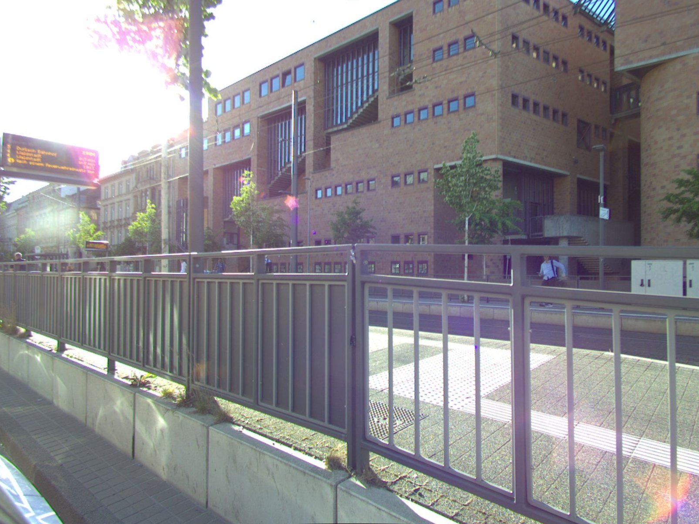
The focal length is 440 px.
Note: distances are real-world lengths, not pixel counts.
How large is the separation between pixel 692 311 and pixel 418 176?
21893 millimetres

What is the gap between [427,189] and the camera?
30.7 metres

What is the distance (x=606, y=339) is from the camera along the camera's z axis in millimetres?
8363

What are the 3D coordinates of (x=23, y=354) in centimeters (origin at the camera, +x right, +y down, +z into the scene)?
(-381, 105, 516)

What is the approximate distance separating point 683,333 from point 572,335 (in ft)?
7.49

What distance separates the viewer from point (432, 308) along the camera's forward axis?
12913 millimetres

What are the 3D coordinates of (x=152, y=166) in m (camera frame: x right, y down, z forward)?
(-26.84, -12.75, 59.88)

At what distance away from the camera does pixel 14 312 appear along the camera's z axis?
19.8 feet

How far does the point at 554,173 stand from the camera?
103ft

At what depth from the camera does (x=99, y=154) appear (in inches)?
366

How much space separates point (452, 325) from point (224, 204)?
4408 cm

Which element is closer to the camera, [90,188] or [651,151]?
[90,188]

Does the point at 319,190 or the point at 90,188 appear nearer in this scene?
the point at 90,188

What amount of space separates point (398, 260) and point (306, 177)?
1252 centimetres

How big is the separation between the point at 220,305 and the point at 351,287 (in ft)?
18.1

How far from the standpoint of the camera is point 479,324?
36.8 feet

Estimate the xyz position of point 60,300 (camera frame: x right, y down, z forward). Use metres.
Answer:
(-3.07, 0.40, 4.68)

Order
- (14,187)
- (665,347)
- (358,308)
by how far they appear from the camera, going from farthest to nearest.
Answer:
(14,187)
(358,308)
(665,347)

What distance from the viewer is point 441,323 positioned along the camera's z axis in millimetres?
11051

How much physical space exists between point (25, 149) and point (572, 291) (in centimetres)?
1410

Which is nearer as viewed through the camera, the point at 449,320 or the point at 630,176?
the point at 449,320

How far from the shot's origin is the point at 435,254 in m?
30.5

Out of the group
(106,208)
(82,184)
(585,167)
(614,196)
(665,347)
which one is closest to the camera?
(665,347)
